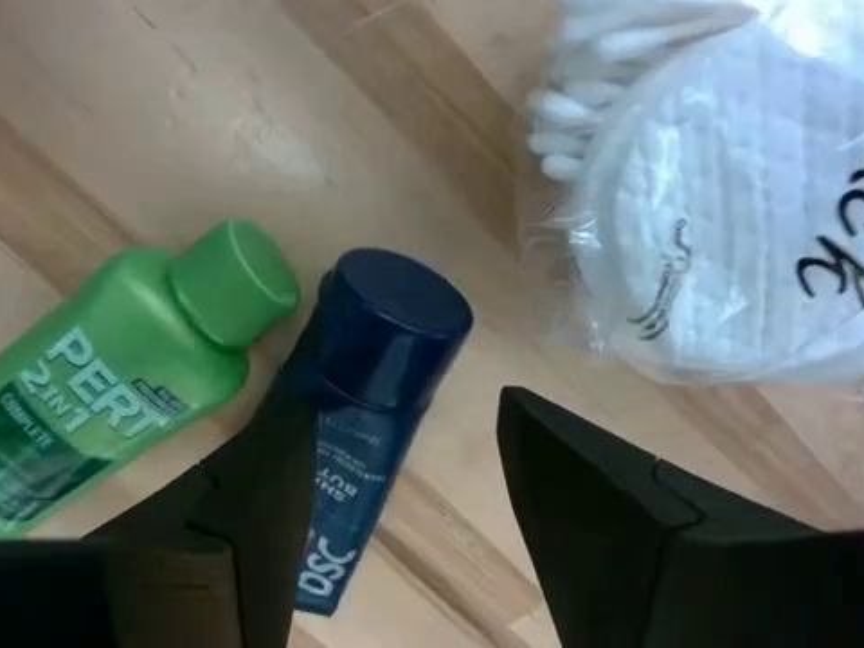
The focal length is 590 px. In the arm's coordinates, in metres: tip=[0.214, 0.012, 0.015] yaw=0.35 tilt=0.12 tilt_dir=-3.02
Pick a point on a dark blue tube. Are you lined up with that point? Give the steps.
Dark blue tube: at (377, 333)
Going straight down, the gripper lands at: (420, 416)
Offset right in the picture ≈ -0.009 m
Offset up in the picture ≈ 0.017 m
Picture right, in the arm's axes = (cos(yaw), sin(yaw)) = (cos(0.35), sin(0.35)) = (0.939, 0.343)
Picture up, in the arm's axes = (-sin(yaw), cos(yaw)) = (-0.343, 0.939)
Move = offset right · picture right + offset up · picture up = -0.009 · (0.939, 0.343) + 0.017 · (-0.343, 0.939) = (-0.014, 0.013) m
Target = tip + move = (0.214, 0.012) + (-0.014, 0.013) = (0.200, 0.025) m
Distance to move = √((-0.014)² + 0.013²) = 0.019 m
Lined up (within 0.02 m)? 0.019 < 0.02, so yes
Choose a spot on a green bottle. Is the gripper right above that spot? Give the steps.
Green bottle: at (62, 423)
Going straight down, the gripper lands at: (420, 416)
Offset right in the picture ≈ -0.071 m
Offset up in the picture ≈ -0.004 m
Picture right, in the arm's axes = (cos(yaw), sin(yaw)) = (cos(0.35), sin(0.35)) = (0.939, 0.343)
Picture up, in the arm's axes = (-sin(yaw), cos(yaw)) = (-0.343, 0.939)
Move = offset right · picture right + offset up · picture up = -0.071 · (0.939, 0.343) + (-0.004) · (-0.343, 0.939) = (-0.065, -0.028) m
Target = tip + move = (0.214, 0.012) + (-0.065, -0.028) = (0.149, -0.016) m
Distance to move = √((-0.065)² + (-0.028)²) = 0.071 m
Lined up (within 0.02 m)? 0.071 ≥ 0.02, so no
